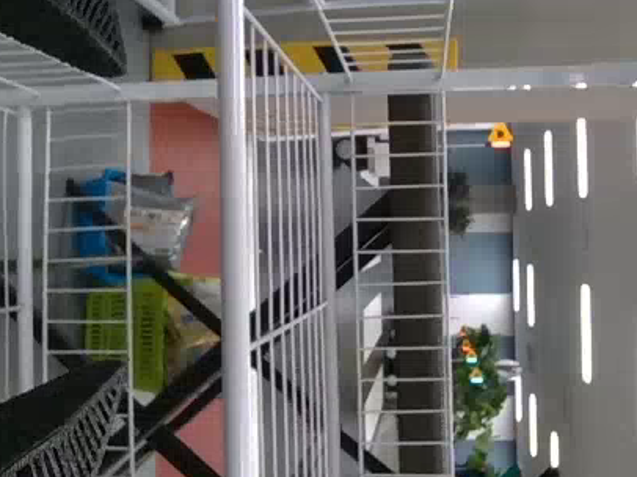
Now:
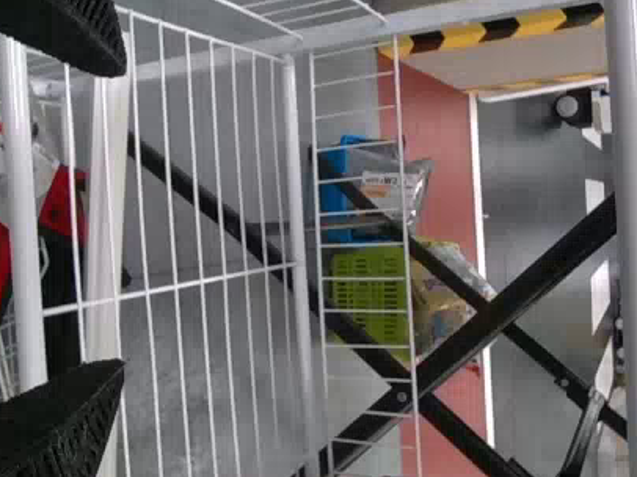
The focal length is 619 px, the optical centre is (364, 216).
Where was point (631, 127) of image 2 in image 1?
[230, 231]
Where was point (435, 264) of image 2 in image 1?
[191, 300]
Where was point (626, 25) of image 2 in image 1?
[230, 161]
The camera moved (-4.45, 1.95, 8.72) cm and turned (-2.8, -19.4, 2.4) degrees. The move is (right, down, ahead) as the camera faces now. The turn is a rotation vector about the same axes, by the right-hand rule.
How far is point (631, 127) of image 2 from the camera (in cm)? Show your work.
Match in image 1: (230, 231)
Lens distortion: small
Without the rotation = (230, 231) rotated by (2.8, 19.4, -2.4) degrees = (442, 202)
Parallax in x = 442 - 631 = -189 px
Pixels from centre = 442 - 364 = 78 px
Depth = (focal length * move right - pixels from centre * move ahead) / parallax = (619 * (-4.45) - 78 * 8.72) / (-189) = (-2754.55 - 680.16) / (-189) = -3434.71 / (-189) = 18.2 cm
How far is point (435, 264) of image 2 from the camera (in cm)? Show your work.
Match in image 1: (191, 300)
Lens distortion: small
Without the rotation = (191, 300) rotated by (2.8, 19.4, -2.4) degrees = (408, 269)
Parallax in x = 408 - 435 = -27 px
Pixels from centre = 408 - 364 = 44 px
Depth = (focal length * move right - pixels from centre * move ahead) / parallax = (619 * (-4.45) - 44 * 8.72) / (-27) = (-2754.55 - 383.68) / (-27) = -3138.23 / (-27) = 116.2 cm
